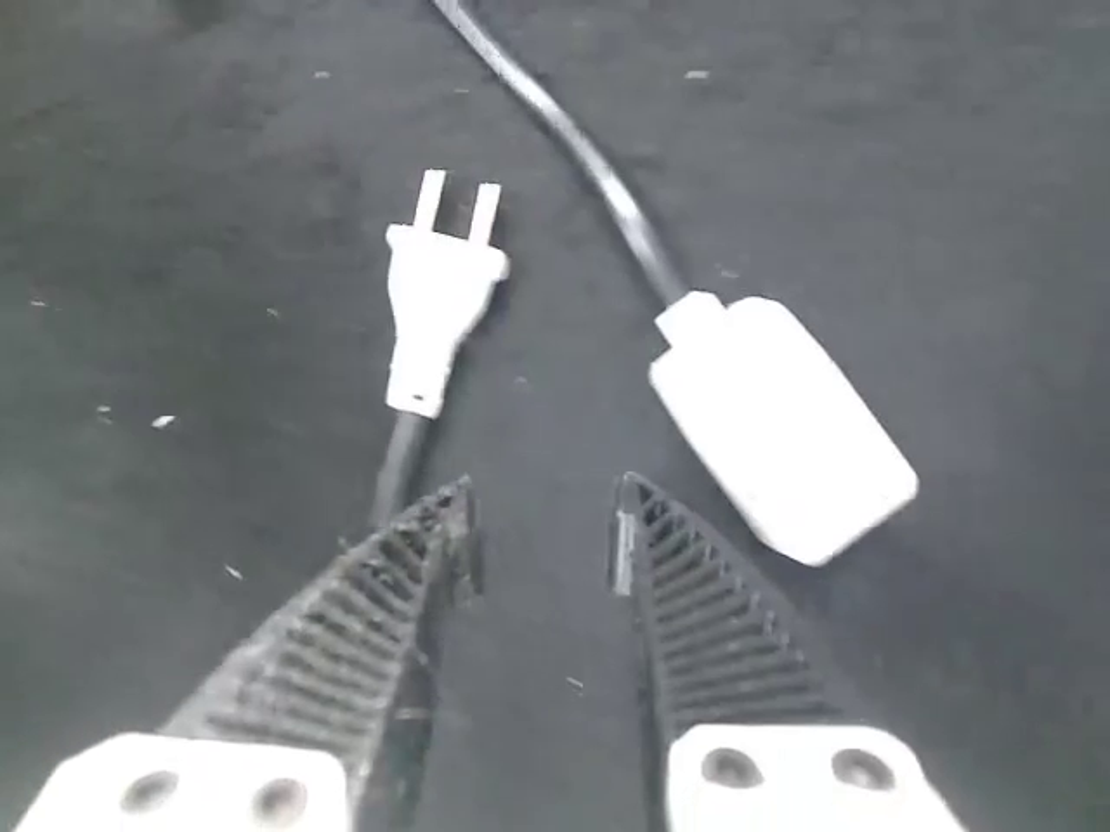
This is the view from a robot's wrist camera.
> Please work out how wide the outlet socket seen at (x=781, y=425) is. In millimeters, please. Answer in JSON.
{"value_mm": 32}
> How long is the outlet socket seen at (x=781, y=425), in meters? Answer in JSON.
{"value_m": 0.059}
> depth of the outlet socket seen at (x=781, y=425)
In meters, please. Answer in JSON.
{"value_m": 0.153}
